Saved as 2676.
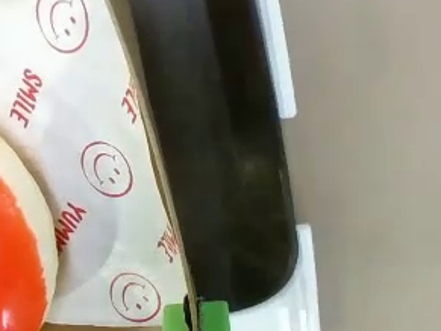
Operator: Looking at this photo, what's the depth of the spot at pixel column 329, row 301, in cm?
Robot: 53.1 cm
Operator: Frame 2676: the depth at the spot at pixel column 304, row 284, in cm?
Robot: 49.2 cm
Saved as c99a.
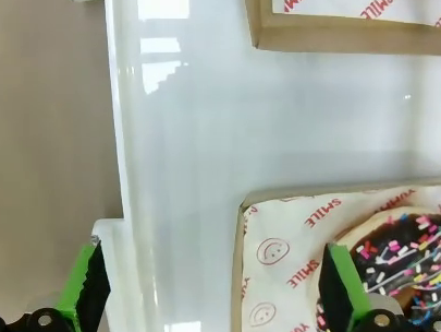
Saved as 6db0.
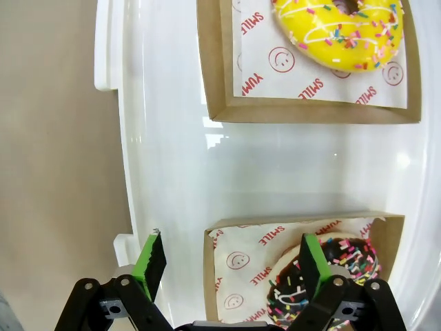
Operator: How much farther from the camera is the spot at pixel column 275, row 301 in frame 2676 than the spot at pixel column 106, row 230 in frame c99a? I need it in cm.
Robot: 34.6 cm
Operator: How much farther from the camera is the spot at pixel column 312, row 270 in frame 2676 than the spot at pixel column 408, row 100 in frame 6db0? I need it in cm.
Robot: 34.9 cm
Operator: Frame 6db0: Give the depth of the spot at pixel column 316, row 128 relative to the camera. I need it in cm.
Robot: 16.1 cm
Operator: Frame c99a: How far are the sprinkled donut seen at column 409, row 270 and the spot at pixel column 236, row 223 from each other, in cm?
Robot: 9.1 cm
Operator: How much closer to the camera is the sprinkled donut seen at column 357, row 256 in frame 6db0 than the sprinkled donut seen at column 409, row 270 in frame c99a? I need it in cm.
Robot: 2.7 cm
